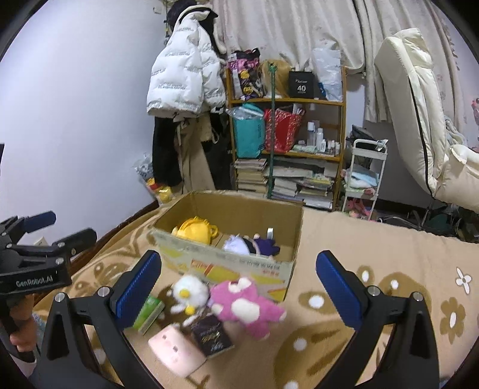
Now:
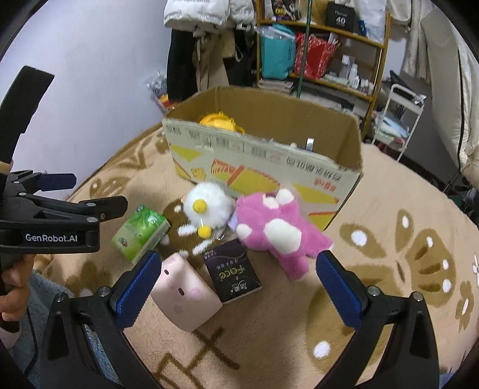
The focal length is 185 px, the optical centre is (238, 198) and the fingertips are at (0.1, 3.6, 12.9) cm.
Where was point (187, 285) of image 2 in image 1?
[179, 345]
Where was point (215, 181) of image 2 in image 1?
[194, 274]
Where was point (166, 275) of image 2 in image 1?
[164, 339]
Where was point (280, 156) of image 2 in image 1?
[234, 258]
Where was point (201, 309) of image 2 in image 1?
[191, 361]
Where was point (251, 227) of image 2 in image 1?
[222, 306]
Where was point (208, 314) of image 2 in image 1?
[196, 365]
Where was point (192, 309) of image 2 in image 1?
[184, 361]
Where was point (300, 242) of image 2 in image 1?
[259, 314]
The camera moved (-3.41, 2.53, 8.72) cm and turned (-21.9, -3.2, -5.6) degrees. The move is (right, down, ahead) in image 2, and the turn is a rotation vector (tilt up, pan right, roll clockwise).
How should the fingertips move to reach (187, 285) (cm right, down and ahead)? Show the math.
Match in image 1: (179, 345)
Lens distortion: too large to triangulate
Estimated depth ≈ 15.0 cm
Right of the camera ≈ -4.7 cm
Down from the camera ≈ 7.9 cm
Offset = (right, down, depth) - fingertips = (-4.7, 7.9, 15.0) - (0.1, 3.6, 12.9) = (-4.8, 4.3, 2.1) cm
Between the fingers? no
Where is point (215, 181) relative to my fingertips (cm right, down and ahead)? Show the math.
Match in image 1: (194, 274)
Lens distortion: too large to triangulate
Estimated depth ≈ 25.5 cm
Right of the camera = (x - centre x) × depth / focal length = (215 - 238) × 25.5 / 185 = -3.2 cm
Down from the camera = (y - centre y) × depth / focal length = (181 - 198) × 25.5 / 185 = -2.3 cm
Offset = (right, down, depth) - fingertips = (-3.2, -2.3, 25.5) - (0.1, 3.6, 12.9) = (-3.3, -5.9, 12.6) cm
Between the fingers? no
